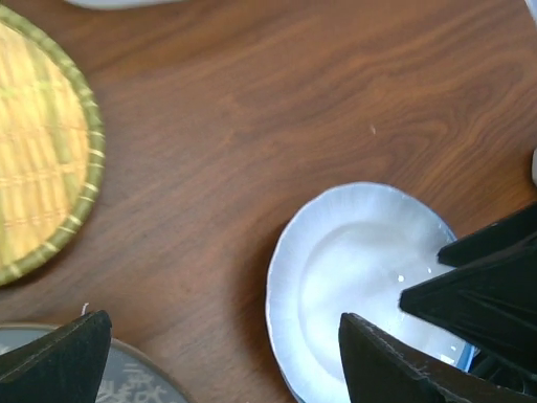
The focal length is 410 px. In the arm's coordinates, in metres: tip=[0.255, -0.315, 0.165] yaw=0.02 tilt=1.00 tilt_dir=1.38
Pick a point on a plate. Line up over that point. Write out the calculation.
Plate: at (363, 241)
Where the gripper would land: (165, 312)
Gap right in the image ≈ 0.154 m
Gap up in the image ≈ 0.057 m
Image right, in the arm's axes = (cos(yaw), sin(yaw)) = (cos(0.02), sin(0.02)) = (1.000, 0.020)
Image up, in the arm's axes = (-sin(yaw), cos(yaw)) = (-0.020, 1.000)
Move = gap right × image right + gap up × image up = 0.154 × (1.000, 0.020) + 0.057 × (-0.020, 1.000) = (0.153, 0.060) m
Goal = tip + move = (0.255, -0.315) + (0.153, 0.060) = (0.408, -0.255) m
Length of the move = √(0.153² + 0.060²) = 0.164 m
Lined up already (within 0.02 m)? 0.164 ≥ 0.02, so no
